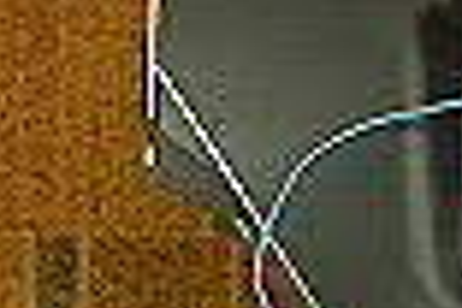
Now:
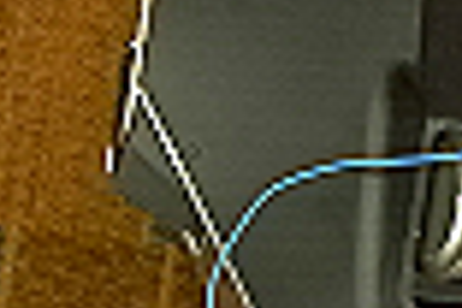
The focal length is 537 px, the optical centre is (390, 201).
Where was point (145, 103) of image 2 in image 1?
[167, 86]
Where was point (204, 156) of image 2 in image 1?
[233, 132]
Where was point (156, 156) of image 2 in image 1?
[186, 139]
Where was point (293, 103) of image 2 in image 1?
[318, 62]
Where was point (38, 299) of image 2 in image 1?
[116, 304]
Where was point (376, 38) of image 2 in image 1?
out of view
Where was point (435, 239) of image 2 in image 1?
out of view
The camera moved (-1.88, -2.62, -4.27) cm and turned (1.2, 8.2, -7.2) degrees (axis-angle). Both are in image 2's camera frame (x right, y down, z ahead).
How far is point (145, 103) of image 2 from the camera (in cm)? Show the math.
In image 1: (167, 86)
Lens distortion: small
Corrected for the turn = (167, 86) rotated by (-1.2, -8.2, 7.2) degrees = (89, 56)
Parallax in x = 89 - 145 = -56 px
Pixels from centre = 89 - 390 = -301 px
Depth = (focal length * move right - pixels from centre * move ahead) / parallax = (537 * (-1.88) - (-301) * (-4.27)) / (-56) = (-1009.56 - 1285.27) / (-56) = -2294.83 / (-56) = 41.0 cm
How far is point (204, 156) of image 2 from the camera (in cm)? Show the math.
In image 1: (233, 132)
Lens distortion: small
Corrected for the turn = (233, 132) rotated by (-1.2, -8.2, 7.2) degrees = (156, 115)
Parallax in x = 156 - 204 = -48 px
Pixels from centre = 156 - 390 = -234 px
Depth = (focal length * move right - pixels from centre * move ahead) / parallax = (537 * (-1.88) - (-234) * (-4.27)) / (-48) = (-1009.56 - 999.18) / (-48) = -2008.74 / (-48) = 41.8 cm
